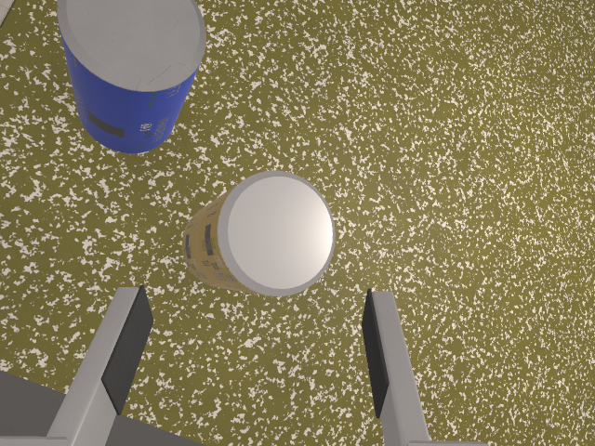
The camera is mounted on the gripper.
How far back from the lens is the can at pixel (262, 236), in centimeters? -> 20.5 cm
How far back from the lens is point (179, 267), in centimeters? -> 30.5 cm
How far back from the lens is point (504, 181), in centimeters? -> 45.8 cm
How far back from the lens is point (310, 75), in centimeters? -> 36.9 cm
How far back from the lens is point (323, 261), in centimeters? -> 21.7 cm
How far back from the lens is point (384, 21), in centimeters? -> 41.1 cm
